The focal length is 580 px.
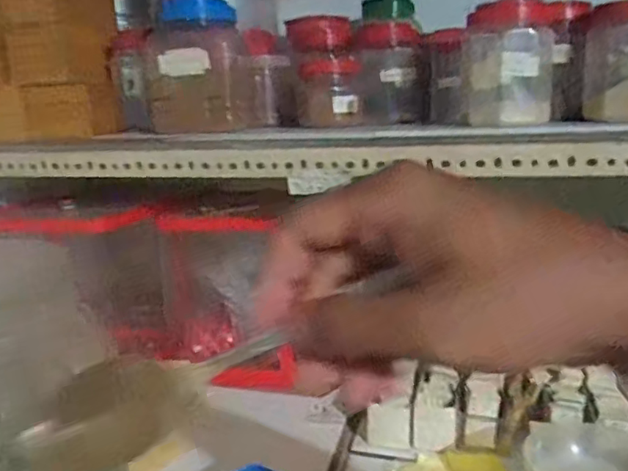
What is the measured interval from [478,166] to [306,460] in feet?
1.340

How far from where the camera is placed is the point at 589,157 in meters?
0.630

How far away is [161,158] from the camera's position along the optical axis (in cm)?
77.6

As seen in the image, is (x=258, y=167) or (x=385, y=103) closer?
(x=258, y=167)

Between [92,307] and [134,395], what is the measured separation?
78.7 centimetres

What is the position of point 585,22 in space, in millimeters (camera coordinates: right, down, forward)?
(336, -264, 722)

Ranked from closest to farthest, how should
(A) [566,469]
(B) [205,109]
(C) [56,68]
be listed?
1. (A) [566,469]
2. (B) [205,109]
3. (C) [56,68]

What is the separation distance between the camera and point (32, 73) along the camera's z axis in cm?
87.1

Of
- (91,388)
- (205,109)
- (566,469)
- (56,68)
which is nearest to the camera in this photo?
(91,388)

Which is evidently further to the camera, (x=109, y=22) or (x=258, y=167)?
(x=109, y=22)

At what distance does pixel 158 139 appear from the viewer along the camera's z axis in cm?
79.7

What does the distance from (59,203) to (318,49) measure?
18.76 inches

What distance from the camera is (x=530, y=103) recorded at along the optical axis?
718 mm

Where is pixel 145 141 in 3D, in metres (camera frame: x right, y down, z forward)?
(-0.230, -0.128, 0.798)

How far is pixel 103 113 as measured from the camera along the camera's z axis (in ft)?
2.999

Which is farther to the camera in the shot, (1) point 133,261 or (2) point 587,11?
(1) point 133,261

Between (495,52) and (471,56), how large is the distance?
0.126 feet

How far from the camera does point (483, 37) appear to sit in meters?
0.697

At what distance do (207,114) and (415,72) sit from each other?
310mm

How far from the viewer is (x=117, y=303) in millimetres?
950

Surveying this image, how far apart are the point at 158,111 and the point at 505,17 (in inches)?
18.26

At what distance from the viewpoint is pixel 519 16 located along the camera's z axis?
27.12 inches

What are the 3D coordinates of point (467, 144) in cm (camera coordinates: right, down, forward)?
(17.6, -10.4, 66.9)
